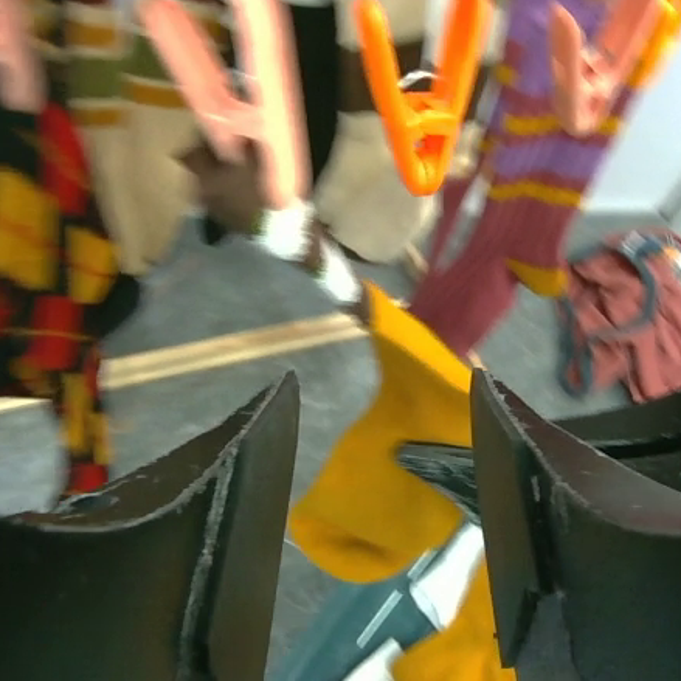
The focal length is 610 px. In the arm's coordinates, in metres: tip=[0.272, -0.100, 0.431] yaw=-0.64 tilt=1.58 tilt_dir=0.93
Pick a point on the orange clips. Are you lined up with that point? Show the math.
Orange clips: at (425, 163)
Going straight down, the gripper lands at: (247, 677)
Error right in the picture ≈ 0.007 m
Error up in the picture ≈ 0.065 m
Picture right, in the arm's axes = (cos(yaw), sin(yaw)) = (cos(-0.64), sin(-0.64)) = (0.802, -0.597)
Picture up, in the arm's axes = (-sin(yaw), cos(yaw)) = (0.597, 0.802)
Move = error right × picture right + error up × picture up = 0.007 × (0.802, -0.597) + 0.065 × (0.597, 0.802) = (0.044, 0.048) m
New position = tip + move = (0.272, -0.100) + (0.044, 0.048) = (0.316, -0.052) m
Distance to move = √(0.044² + 0.048²) = 0.065 m
Lined up (within 0.02 m)? 0.065 ≥ 0.02, so no
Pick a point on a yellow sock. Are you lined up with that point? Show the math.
Yellow sock: at (382, 464)
Going straight down, the gripper lands at: (247, 677)
Error right in the picture ≈ 0.029 m
Error up in the picture ≈ 0.036 m
Picture right, in the arm's axes = (cos(yaw), sin(yaw)) = (cos(-0.64), sin(-0.64)) = (0.802, -0.597)
Picture up, in the arm's axes = (-sin(yaw), cos(yaw)) = (0.597, 0.802)
Move = error right × picture right + error up × picture up = 0.029 × (0.802, -0.597) + 0.036 × (0.597, 0.802) = (0.045, 0.012) m
New position = tip + move = (0.272, -0.100) + (0.045, 0.012) = (0.317, -0.088) m
Distance to move = √(0.045² + 0.012²) = 0.047 m
Lined up (within 0.02 m)? 0.047 ≥ 0.02, so no
